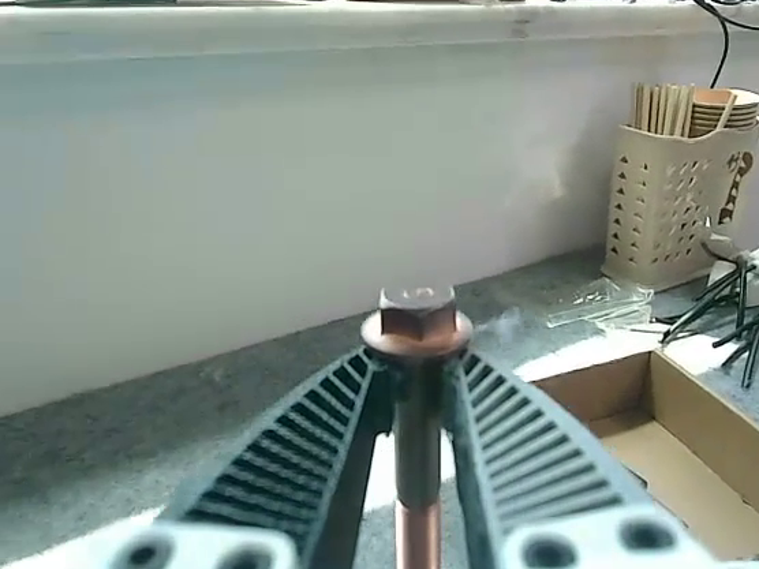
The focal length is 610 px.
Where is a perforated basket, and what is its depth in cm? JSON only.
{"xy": [675, 183], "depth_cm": 57.7}
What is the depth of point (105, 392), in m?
0.464
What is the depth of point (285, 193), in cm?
49.5
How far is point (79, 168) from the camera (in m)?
0.412
